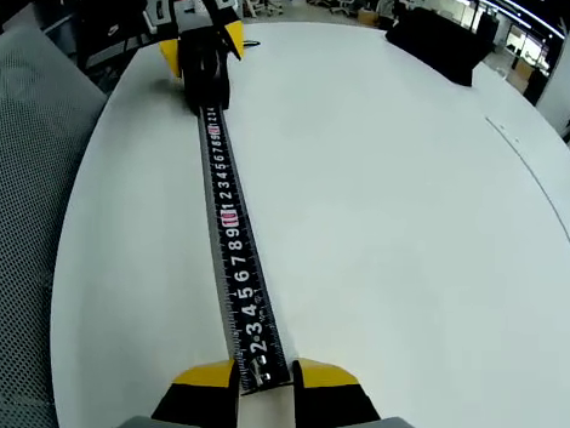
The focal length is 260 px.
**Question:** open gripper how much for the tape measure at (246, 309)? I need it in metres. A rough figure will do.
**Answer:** 0.03 m or so.

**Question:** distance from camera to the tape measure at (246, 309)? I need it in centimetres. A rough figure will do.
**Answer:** It's roughly 14 cm from the lens.

